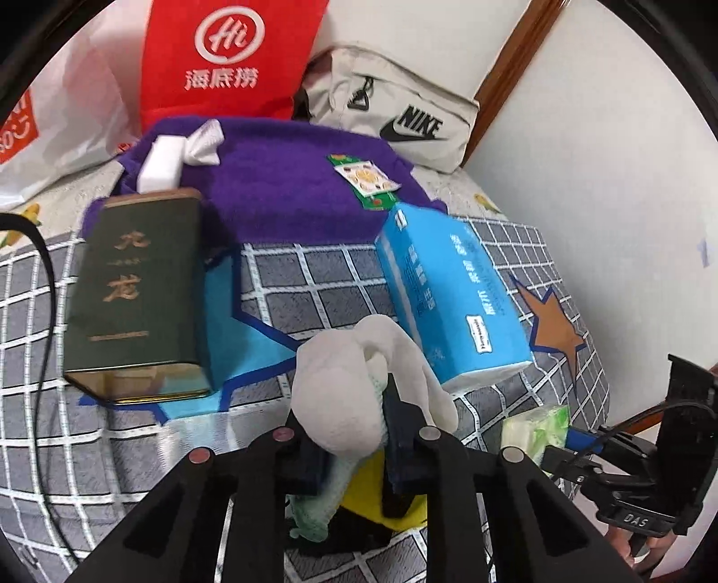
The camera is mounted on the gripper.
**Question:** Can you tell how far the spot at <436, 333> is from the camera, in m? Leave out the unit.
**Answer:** 0.172

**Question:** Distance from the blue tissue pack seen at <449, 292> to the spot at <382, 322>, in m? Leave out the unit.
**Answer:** 0.082

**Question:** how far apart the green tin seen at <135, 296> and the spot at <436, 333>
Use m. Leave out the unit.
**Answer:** 0.172

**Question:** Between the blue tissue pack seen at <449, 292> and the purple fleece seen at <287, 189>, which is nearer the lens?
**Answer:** blue tissue pack

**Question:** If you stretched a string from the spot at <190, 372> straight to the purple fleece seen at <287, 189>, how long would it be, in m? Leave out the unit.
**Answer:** 0.224

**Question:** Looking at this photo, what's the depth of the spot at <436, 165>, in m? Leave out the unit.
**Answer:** 0.448

